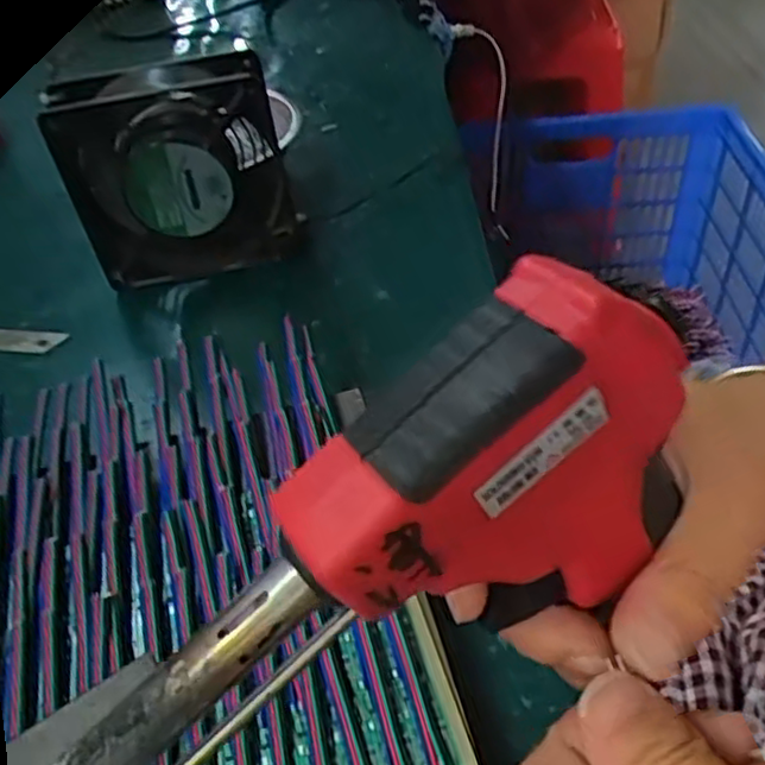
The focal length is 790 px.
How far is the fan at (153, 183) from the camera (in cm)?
47.4
